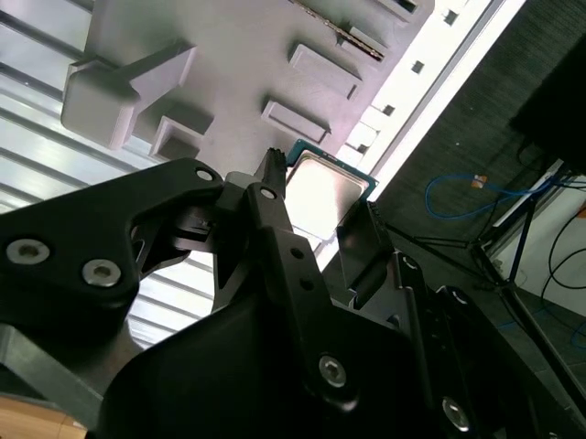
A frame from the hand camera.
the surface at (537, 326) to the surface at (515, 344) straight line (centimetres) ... 89
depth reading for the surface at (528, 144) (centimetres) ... 120
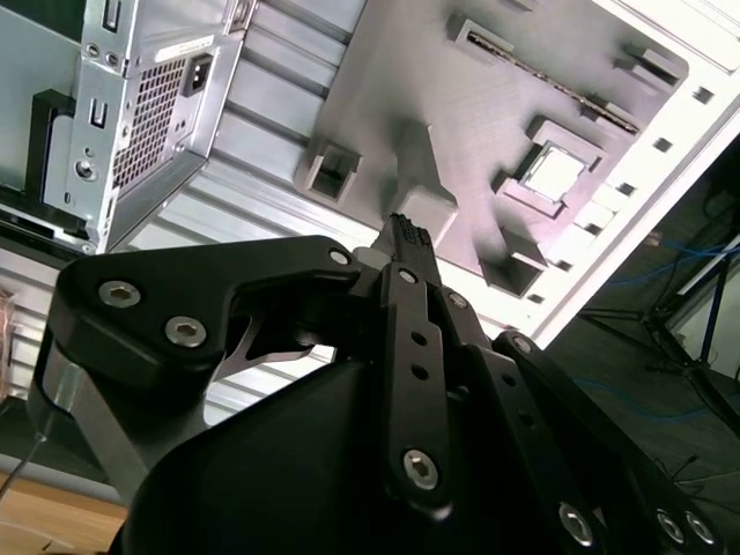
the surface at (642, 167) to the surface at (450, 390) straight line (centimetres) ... 34
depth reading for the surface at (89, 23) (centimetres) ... 16
